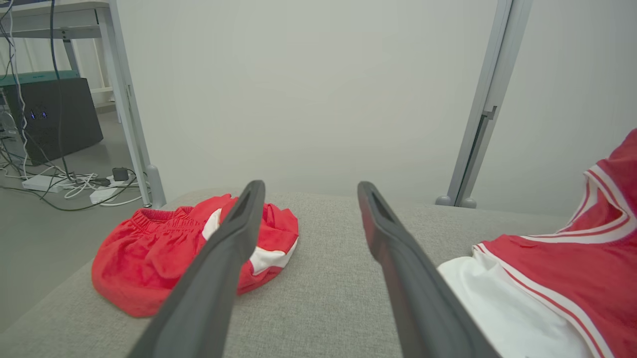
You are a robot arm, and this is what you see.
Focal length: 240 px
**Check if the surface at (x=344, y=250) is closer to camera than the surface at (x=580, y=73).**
yep

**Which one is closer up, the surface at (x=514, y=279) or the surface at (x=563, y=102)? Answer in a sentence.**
Out of the surface at (x=514, y=279) and the surface at (x=563, y=102), closest to the camera is the surface at (x=514, y=279).

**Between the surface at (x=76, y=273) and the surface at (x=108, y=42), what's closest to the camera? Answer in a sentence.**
When the surface at (x=76, y=273) and the surface at (x=108, y=42) are compared by distance to the camera, the closer is the surface at (x=76, y=273).

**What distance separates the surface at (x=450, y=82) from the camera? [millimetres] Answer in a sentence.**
Relative to the camera, the surface at (x=450, y=82) sits at a depth of 588 millimeters.

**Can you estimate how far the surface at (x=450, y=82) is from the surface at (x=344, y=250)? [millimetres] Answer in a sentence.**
The distance from the surface at (x=344, y=250) to the surface at (x=450, y=82) is 516 millimeters.

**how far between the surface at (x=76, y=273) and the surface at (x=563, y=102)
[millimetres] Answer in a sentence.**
The distance separating the surface at (x=76, y=273) and the surface at (x=563, y=102) is roughly 966 millimeters.

